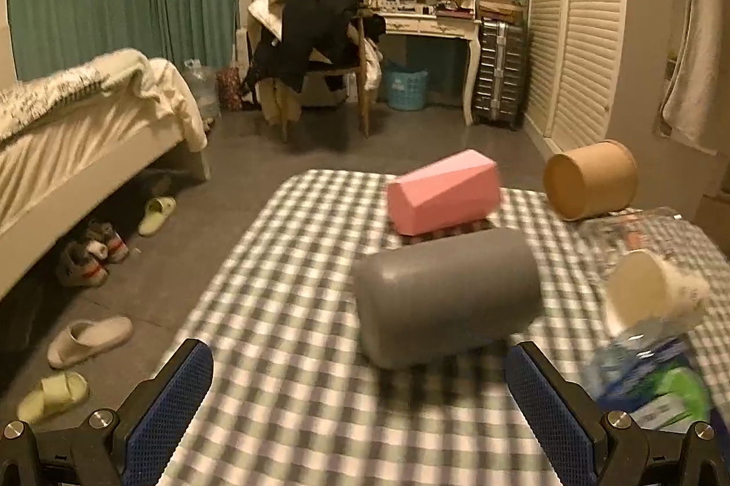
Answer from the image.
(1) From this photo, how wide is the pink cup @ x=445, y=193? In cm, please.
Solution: Maybe 5.9 centimeters.
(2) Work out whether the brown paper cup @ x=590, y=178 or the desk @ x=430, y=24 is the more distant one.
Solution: The desk.
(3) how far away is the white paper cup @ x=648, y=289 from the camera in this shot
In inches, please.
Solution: Its depth is about 7.4 inches.
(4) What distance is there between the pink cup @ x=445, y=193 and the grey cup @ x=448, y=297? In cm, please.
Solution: Looks like 14.0 centimeters.
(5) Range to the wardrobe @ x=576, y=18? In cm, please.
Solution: It's 126.3 centimeters away.
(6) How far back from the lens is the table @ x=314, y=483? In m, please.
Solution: 0.147 meters or so.
